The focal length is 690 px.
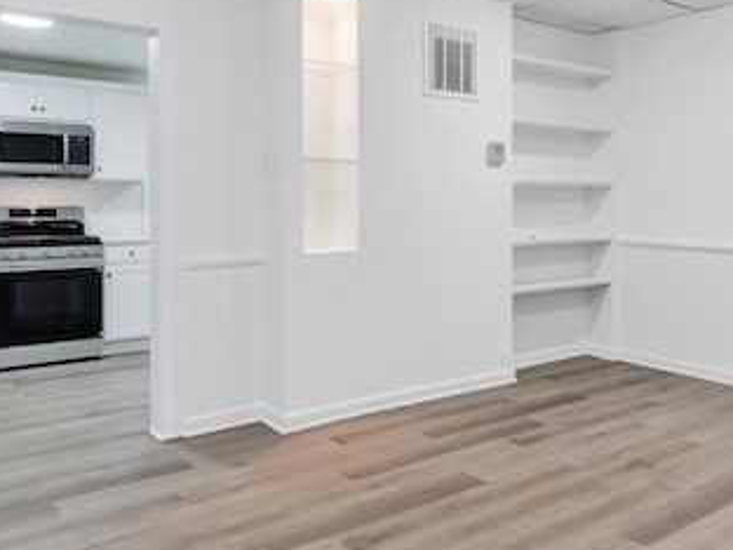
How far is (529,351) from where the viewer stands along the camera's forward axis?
5500 millimetres

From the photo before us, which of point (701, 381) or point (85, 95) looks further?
point (85, 95)

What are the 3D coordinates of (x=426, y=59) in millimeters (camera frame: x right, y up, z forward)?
(395, 1394, 4311)

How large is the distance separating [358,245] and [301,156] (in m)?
0.65

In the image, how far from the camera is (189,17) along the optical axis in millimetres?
3751

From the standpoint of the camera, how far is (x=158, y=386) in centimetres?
392

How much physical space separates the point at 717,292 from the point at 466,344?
1921 millimetres

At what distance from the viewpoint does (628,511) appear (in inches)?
115

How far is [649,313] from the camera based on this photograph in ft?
17.6

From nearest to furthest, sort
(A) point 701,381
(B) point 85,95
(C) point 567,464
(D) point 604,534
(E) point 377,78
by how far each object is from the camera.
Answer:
(D) point 604,534 < (C) point 567,464 < (E) point 377,78 < (A) point 701,381 < (B) point 85,95

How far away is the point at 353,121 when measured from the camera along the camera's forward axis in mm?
4119

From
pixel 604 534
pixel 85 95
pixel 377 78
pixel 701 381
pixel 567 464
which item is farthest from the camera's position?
pixel 85 95

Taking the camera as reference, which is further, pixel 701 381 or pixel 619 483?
pixel 701 381

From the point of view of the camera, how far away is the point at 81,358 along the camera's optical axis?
5836 mm

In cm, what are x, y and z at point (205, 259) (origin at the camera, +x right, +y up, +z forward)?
(-89, 10, 391)

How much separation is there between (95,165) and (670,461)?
5.05 metres

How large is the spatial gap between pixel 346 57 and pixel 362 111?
0.35 metres

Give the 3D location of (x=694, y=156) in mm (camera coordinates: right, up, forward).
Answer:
(2486, 904, 4996)

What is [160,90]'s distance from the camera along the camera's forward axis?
370cm

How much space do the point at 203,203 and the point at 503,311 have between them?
2235 millimetres

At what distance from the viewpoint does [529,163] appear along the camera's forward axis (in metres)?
5.38

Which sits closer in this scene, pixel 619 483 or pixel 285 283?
pixel 619 483

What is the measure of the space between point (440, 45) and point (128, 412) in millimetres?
3047
